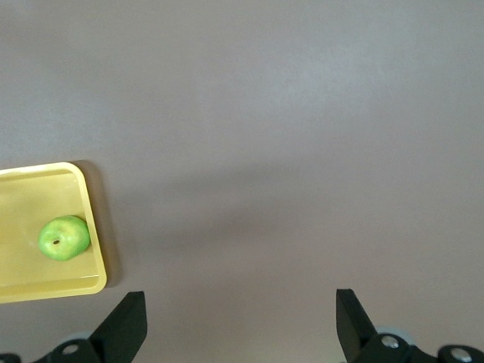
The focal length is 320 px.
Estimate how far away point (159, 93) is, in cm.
58.5
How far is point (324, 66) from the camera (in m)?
0.562
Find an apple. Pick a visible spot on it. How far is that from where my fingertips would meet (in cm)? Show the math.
Where the fingertips would meet: pixel (241, 296), depth ≈ 16.4 cm
Apple: pixel (64, 237), depth ≈ 56.6 cm
Ahead = object depth − fingertip depth = 56.6 − 16.4 = 40.2 cm
Right of the fingertips ≈ -33.9 cm
Down from the fingertips ≈ 4.5 cm
Distance = √(ahead² + right² + down²) = √(40.2² + (-33.9)² + 4.5²) = 52.8 cm
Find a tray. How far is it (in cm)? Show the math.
Pixel: (31, 194)
Opposite edges: (36, 166), (50, 297)
Apparent size = √((50 − 36)² + (297 − 166)²) = 132 px
True size ≈ 26.2 cm
Depth = focal length × true size ÷ apparent size = 320 × 26.2 ÷ 132 = 63.5 cm
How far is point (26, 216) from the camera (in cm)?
63.3
